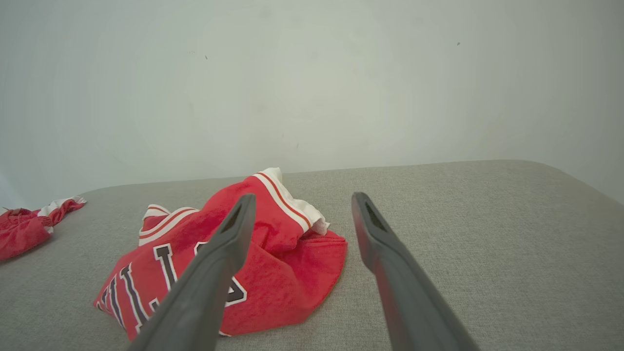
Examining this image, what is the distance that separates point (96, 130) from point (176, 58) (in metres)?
0.369

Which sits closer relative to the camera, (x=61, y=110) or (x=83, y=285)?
(x=83, y=285)

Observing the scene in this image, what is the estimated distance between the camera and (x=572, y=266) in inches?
8.09

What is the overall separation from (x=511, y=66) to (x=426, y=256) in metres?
0.524

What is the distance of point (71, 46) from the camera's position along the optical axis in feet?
1.927

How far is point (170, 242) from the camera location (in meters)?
0.205

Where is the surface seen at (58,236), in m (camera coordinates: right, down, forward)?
(-0.420, 0.069, 0.368)

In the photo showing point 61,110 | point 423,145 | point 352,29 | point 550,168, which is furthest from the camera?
point 61,110

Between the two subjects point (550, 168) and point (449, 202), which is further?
point (550, 168)

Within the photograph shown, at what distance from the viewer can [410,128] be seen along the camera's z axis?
582 mm

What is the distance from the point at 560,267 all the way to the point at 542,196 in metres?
0.141

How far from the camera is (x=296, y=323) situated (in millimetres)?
199

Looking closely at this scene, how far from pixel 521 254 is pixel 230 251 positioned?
278 mm

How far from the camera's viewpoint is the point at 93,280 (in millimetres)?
270

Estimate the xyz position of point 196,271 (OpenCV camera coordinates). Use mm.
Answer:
(-35, 23, 70)

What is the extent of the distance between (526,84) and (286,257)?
64.4cm

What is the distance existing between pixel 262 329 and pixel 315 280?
60 mm

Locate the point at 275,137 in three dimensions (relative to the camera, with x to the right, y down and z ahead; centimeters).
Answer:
(-10.0, -15.5, 63.7)

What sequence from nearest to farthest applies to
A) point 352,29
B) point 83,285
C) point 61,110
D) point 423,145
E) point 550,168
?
point 83,285
point 550,168
point 352,29
point 423,145
point 61,110

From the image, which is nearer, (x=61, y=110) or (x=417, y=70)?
(x=417, y=70)

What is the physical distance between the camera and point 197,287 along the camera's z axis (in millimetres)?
65

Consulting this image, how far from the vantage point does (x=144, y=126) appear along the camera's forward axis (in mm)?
670

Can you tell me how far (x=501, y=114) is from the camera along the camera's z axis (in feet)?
1.759
